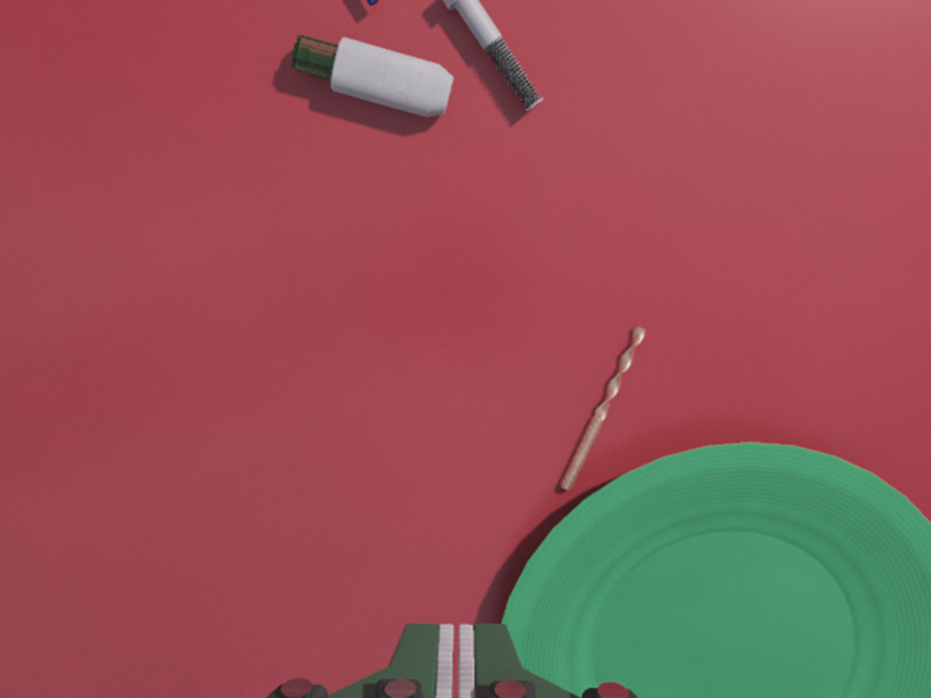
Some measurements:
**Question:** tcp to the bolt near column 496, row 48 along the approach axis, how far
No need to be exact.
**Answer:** Looks like 0.16 m.

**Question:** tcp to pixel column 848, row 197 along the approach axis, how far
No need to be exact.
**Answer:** Looks like 0.17 m.

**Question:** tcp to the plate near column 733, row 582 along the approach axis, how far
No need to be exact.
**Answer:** Looks like 0.17 m.

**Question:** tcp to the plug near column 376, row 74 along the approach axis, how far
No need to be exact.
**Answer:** Looks like 0.16 m.

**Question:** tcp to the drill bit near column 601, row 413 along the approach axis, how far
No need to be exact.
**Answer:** Looks like 0.17 m.

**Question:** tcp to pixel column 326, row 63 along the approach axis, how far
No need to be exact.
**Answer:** Looks like 0.16 m.

